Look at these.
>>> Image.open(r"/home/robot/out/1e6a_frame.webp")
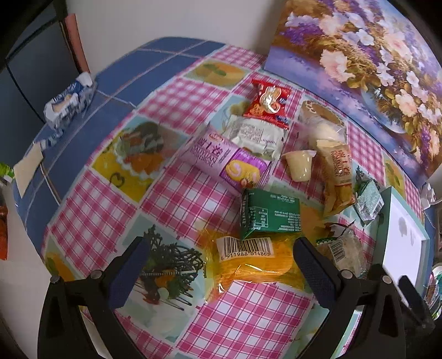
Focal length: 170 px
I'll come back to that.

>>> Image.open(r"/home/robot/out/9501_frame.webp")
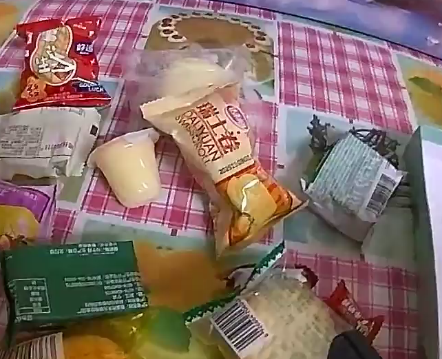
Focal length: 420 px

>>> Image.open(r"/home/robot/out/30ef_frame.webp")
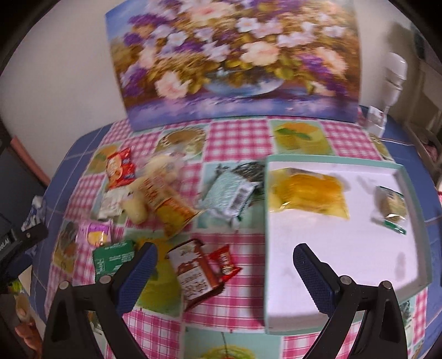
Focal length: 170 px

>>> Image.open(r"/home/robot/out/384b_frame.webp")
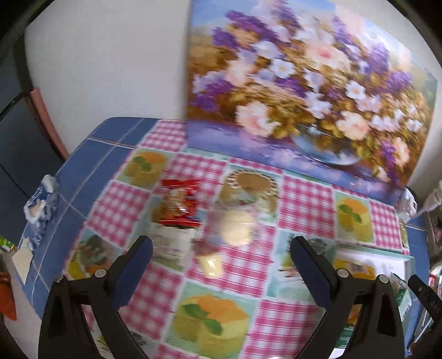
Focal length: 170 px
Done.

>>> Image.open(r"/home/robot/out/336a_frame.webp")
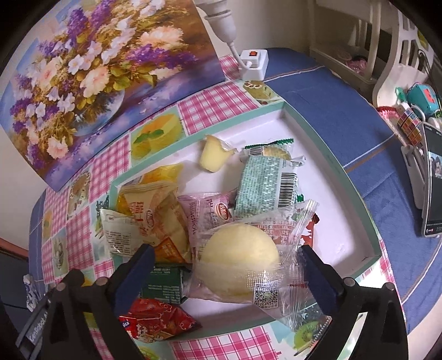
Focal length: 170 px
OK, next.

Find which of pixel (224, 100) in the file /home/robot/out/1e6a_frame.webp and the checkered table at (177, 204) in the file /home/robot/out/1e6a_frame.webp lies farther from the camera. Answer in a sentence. Pixel (224, 100) in the file /home/robot/out/1e6a_frame.webp, it's more distant.
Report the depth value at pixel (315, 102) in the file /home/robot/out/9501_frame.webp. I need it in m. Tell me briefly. Estimated at 0.342 m.
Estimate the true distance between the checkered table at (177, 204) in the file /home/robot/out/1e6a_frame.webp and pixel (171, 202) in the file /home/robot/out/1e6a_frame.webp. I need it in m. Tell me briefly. About 0.007 m apart.
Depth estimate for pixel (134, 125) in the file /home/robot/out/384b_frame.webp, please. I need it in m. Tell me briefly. Close to 0.487 m.
